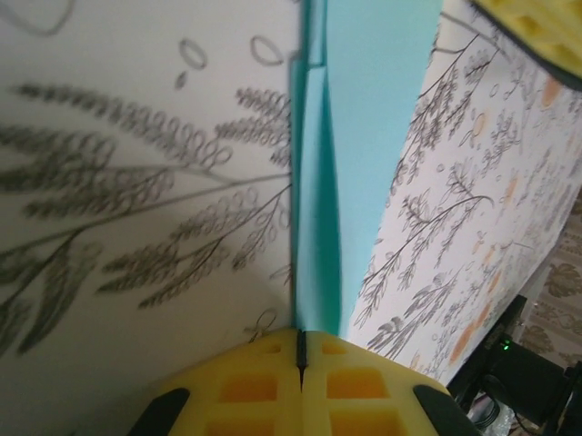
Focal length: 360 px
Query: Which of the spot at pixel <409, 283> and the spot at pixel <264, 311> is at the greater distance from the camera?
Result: For the spot at pixel <409, 283> versus the spot at pixel <264, 311>, the deeper object is the spot at pixel <409, 283>.
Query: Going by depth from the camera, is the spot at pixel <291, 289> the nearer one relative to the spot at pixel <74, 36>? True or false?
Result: False
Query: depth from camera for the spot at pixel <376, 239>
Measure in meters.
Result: Seen from the camera, the spot at pixel <376, 239> lies at a depth of 0.109 meters.
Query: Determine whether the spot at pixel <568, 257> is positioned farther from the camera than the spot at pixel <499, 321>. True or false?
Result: True
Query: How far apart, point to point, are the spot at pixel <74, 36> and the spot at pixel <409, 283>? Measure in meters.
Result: The straight-line distance between the spot at pixel <74, 36> and the spot at pixel <409, 283> is 0.136 meters.
